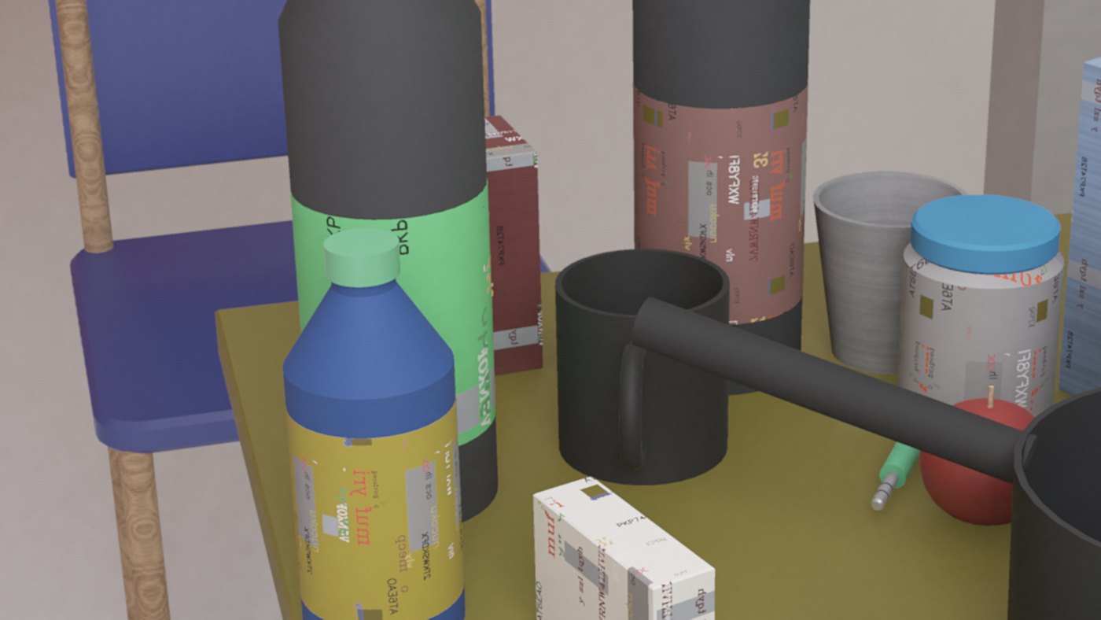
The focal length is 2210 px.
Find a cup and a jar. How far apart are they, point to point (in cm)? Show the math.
Cup: at (869, 259), depth ≈ 112.1 cm
Jar: at (981, 301), depth ≈ 104.9 cm
Gap in the image plane ≈ 4.8 cm
Depth gap = 112.1 − 104.9 = 7.2 cm
Distance = √(gap in the image plane² + depth gap²) = √(4.8² + 7.2²) = 8.7 cm
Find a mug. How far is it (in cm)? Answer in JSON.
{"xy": [629, 386], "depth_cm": 99.5}
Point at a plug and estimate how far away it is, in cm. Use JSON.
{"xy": [894, 473], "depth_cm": 103.6}
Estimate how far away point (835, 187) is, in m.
1.171
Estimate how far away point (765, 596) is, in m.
0.956
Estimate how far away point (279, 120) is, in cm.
215.0
